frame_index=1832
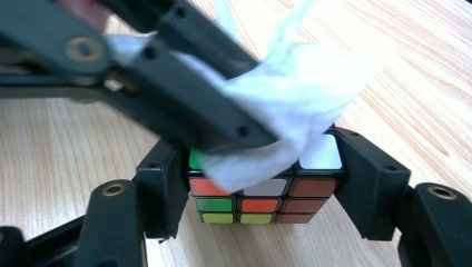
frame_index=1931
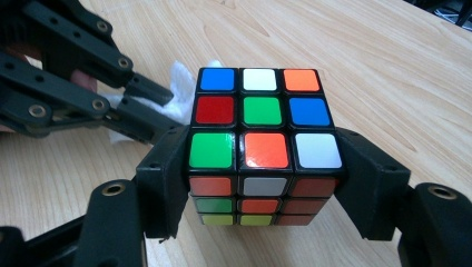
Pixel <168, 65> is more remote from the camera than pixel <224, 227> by 0.091 m.
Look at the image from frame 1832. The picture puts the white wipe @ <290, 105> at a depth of 0.051 m.
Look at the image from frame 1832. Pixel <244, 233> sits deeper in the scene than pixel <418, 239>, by 0.064 m.
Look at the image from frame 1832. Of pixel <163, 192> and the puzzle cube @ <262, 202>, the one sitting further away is the puzzle cube @ <262, 202>.
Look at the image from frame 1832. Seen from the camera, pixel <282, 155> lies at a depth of 0.057 m.
